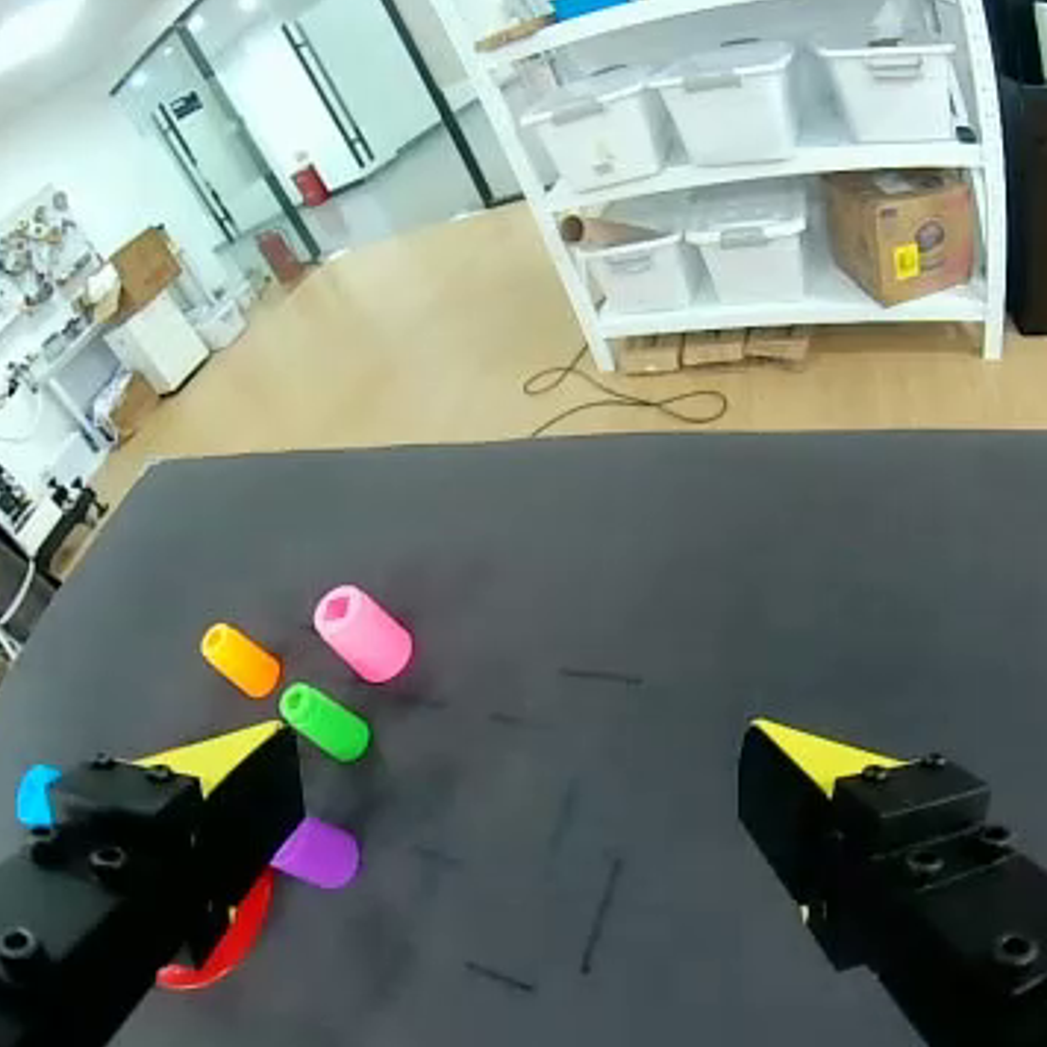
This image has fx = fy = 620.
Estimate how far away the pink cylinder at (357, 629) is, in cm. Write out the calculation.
True size ~ 6.8 cm
Endpoints: (322, 597), (405, 672)
Size in pixels = sqrt((405 - 322)**2 + (672 - 597)**2) = 112 px
Distance = focal length * true size / size in pixels = 620 * 6.8 / 112 = 37.6 cm
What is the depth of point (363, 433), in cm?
209.1
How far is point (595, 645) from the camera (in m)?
0.33
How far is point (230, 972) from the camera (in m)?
0.26
